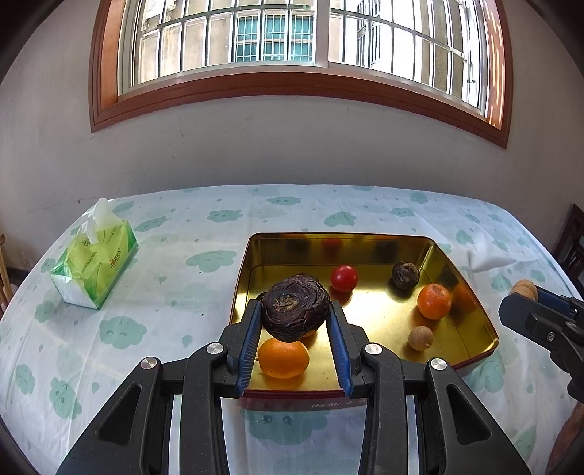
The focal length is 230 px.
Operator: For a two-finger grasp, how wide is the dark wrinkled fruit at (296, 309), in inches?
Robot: Roughly 1.5 in.
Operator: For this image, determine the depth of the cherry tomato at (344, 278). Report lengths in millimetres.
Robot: Roughly 234 mm.
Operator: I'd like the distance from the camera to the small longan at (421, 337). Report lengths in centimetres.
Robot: Roughly 17.1 cm.
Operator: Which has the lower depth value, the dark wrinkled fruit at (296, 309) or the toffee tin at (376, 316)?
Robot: The dark wrinkled fruit.
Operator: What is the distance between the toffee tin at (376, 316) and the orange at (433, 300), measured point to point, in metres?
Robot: Roughly 0.066 m.
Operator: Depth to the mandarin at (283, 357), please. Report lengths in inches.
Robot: Roughly 6.0 in.
